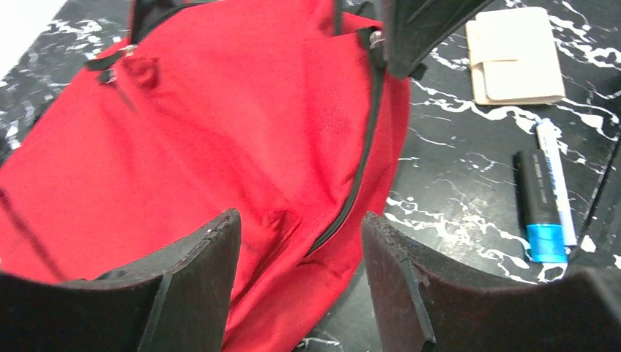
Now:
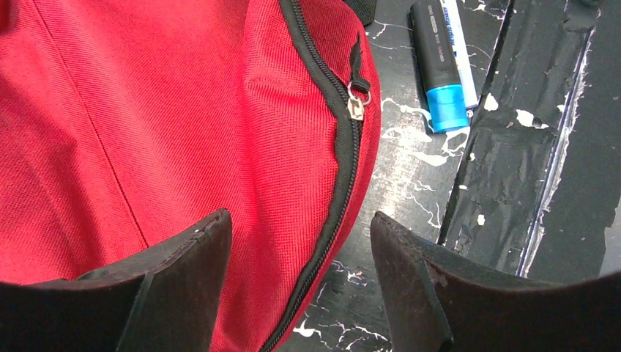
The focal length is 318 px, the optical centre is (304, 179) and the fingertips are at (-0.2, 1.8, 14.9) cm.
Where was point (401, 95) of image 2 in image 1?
[503, 223]
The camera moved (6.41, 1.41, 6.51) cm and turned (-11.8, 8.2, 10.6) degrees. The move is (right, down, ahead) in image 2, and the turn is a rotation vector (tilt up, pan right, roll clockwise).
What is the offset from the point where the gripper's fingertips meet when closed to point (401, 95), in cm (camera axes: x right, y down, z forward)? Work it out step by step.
Match in image 1: (503, 223)
Lens distortion: small
Corrected for the turn = (503, 223) rotated by (11.8, -8.2, -10.6) degrees = (444, 126)
Shift in x = 444 - 401 = 43 px
Pixels from centre = 444 - 304 = 140 px
Depth = (focal length * move right - pixels from centre * move ahead) / shift = (318 * 6.41 - 140 * 6.51) / 43 = (2038.38 - 911.4) / 43 = 1126.98 / 43 = 26.2 cm
Right of the camera = (x - centre x) * depth / focal length = (401 - 304) * 26.2 / 318 = 8.0 cm
Down from the camera = (y - centre y) * depth / focal length = (95 - 179) * 26.2 / 318 = -6.9 cm
From the fingertips = (right, down, depth) - fingertips = (8.0, -6.9, 26.2) - (-0.2, 1.8, 14.9) = (8.2, -8.7, 11.3) cm
Between the fingers? no
